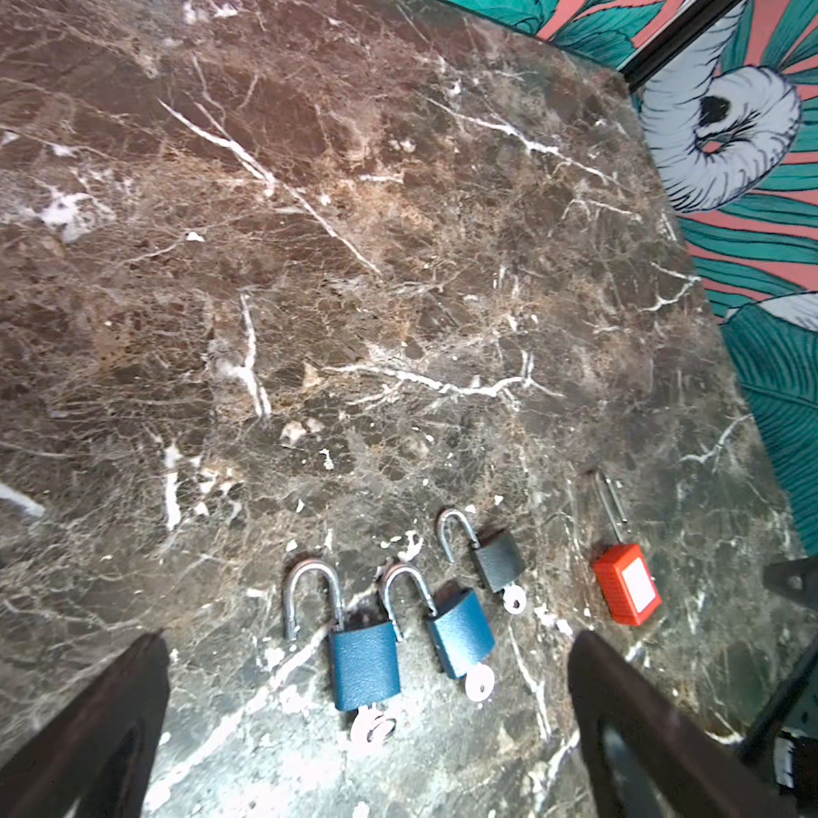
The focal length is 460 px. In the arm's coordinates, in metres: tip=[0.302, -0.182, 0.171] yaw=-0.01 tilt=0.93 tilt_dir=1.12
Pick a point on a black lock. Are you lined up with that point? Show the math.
Black lock: at (499, 560)
Where the gripper would land if it went straight down: (196, 612)
Offset right in the picture ~ 0.189 m
Offset up in the picture ~ 0.022 m
Picture right, in the arm's axes = (cos(yaw), sin(yaw)) = (cos(-0.01), sin(-0.01)) = (1.000, -0.010)
Picture up, in the arm's axes = (-sin(yaw), cos(yaw)) = (0.010, 1.000)
Move = offset right * picture right + offset up * picture up = 0.189 * (1.000, -0.010) + 0.022 * (0.010, 1.000) = (0.189, 0.020) m
Goal = tip + move = (0.302, -0.182) + (0.189, 0.020) = (0.491, -0.162) m
Length of the move = sqrt(0.189**2 + 0.020**2) = 0.190 m
Lined up (within 0.02 m)? 0.190 >= 0.02, so no
